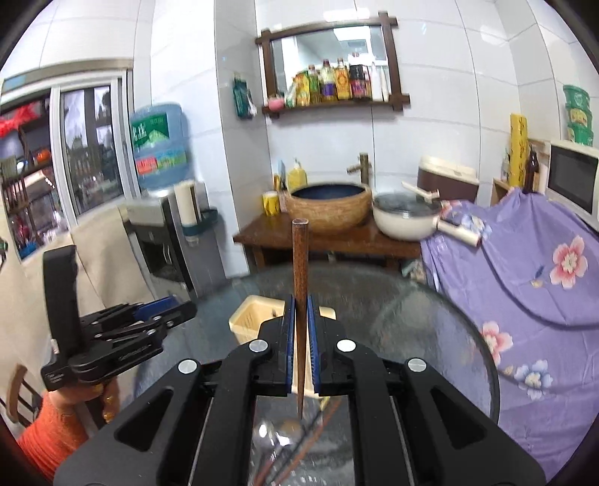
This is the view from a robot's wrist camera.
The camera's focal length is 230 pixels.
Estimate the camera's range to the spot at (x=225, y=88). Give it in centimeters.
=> 83.0 centimeters.
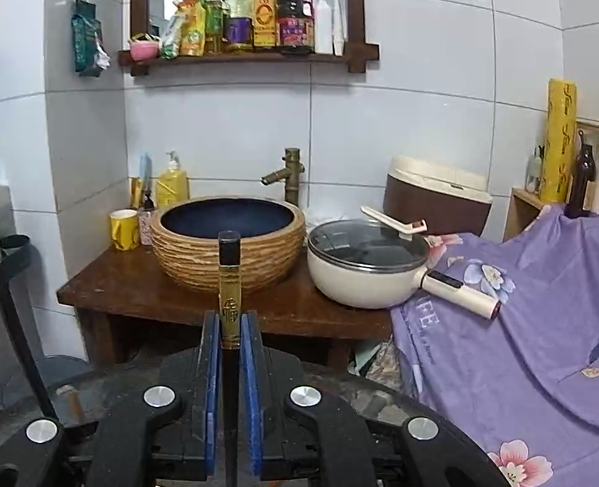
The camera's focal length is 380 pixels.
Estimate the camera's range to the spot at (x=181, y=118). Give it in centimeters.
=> 109.0 centimeters.
